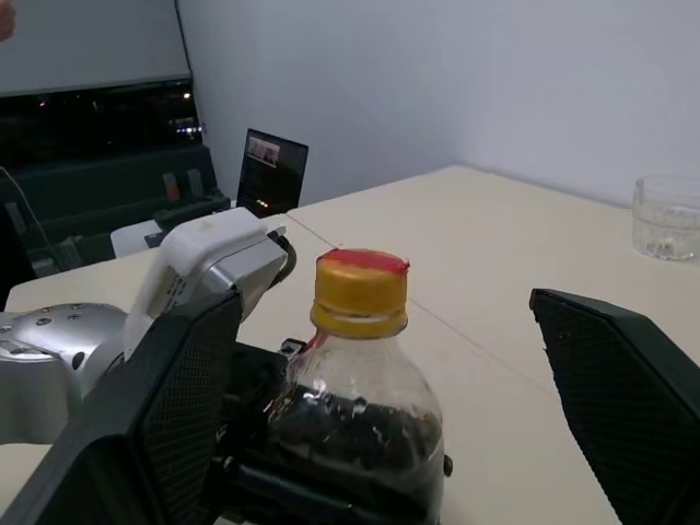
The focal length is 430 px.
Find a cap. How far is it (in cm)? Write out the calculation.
Position in the image: (360, 291)
Endpoints: (315, 291), (406, 296)
Size in pixels = √((406 - 315)² + (296 - 291)²) = 91 px
True size ≈ 2.6 cm
Depth = focal length · true size / size in pixels = 430 · 2.6 / 91 = 12.3 cm
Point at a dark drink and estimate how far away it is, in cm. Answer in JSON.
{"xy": [366, 429], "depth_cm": 12.9}
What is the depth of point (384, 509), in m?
0.13
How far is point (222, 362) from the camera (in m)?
0.09
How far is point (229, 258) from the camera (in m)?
0.14
